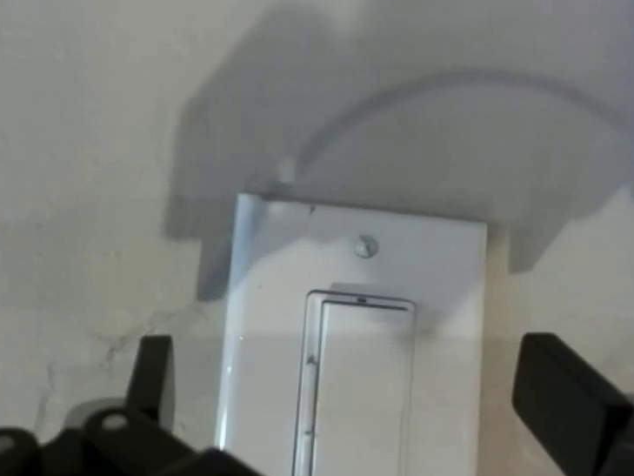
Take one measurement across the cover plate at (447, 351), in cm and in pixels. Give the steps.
Real size ≈ 7.8 cm
Edges: (223, 345), (482, 362)
Size in the image = √((482 − 223)² + (362 − 345)²) = 260 px
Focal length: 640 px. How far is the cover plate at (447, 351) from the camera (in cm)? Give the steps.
Distance from the camera = focal length × real size ÷ size in the image = 640 × 7.8 ÷ 260 = 19.2 cm
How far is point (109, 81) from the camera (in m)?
0.20
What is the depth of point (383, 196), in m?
0.20
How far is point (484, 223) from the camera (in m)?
0.20
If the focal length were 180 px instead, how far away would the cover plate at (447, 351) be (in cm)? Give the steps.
Distance from the camera = focal length × real size ÷ size in the image = 180 × 7.8 ÷ 260 = 5.4 cm
